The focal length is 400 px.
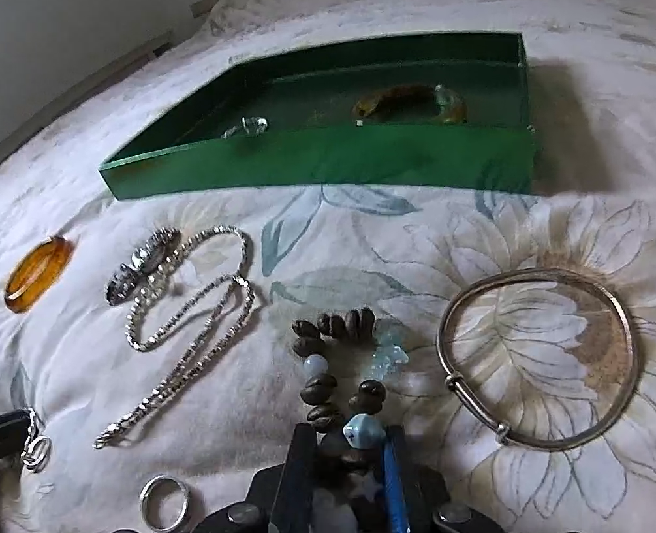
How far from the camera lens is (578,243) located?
138 mm

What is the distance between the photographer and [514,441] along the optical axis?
0.095 metres

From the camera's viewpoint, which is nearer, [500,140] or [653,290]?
[653,290]

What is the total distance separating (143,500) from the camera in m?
0.109

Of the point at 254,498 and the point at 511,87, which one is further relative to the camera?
the point at 511,87

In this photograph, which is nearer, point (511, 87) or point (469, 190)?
point (469, 190)

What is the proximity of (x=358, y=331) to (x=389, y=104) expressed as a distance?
193mm

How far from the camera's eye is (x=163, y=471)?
11.6 centimetres

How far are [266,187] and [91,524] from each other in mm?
191

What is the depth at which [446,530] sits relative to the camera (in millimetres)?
61

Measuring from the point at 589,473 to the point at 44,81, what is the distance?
190.3 centimetres

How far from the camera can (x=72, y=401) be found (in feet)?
0.501

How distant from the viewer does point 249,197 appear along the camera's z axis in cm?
22.6

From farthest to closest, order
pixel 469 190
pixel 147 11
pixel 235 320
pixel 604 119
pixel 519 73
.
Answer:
pixel 147 11, pixel 519 73, pixel 604 119, pixel 469 190, pixel 235 320

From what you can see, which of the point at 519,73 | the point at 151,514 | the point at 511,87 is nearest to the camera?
the point at 151,514

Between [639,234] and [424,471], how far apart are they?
0.133 m

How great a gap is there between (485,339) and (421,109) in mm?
187

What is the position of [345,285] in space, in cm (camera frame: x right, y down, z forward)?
(0.7, 0.7, 15.3)

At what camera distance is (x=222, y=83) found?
1.290ft

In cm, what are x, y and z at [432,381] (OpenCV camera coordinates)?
(3.2, 3.4, 11.6)

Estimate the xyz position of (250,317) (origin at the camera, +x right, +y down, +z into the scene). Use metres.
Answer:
(-0.030, 0.019, 0.155)

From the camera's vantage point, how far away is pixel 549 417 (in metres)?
0.096
